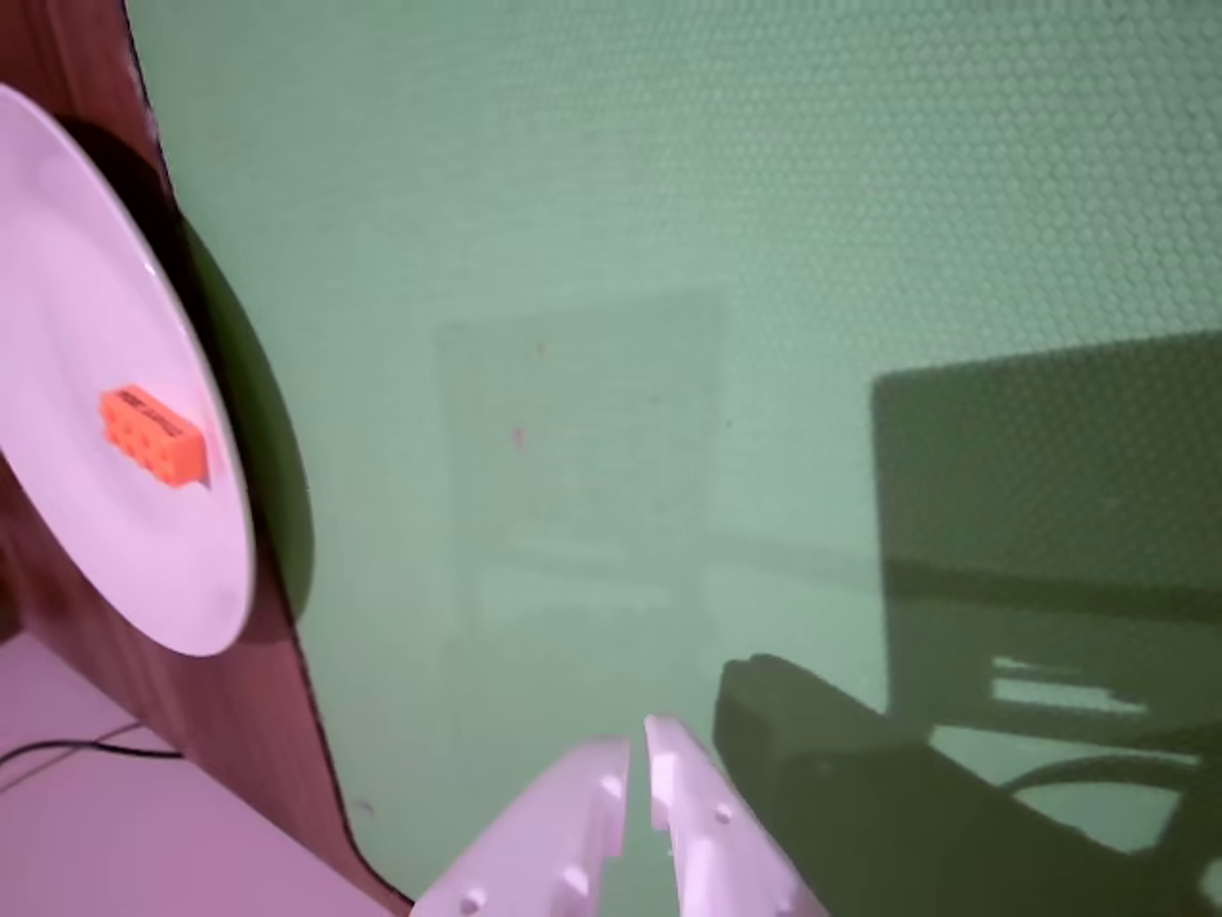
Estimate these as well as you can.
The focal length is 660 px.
In this image, the depth of the lego block is roughly 19.9 centimeters.
Width-wise, the lego block comes in at 2.0 centimeters.
Lengthwise, the lego block comes in at around 3.9 centimeters.
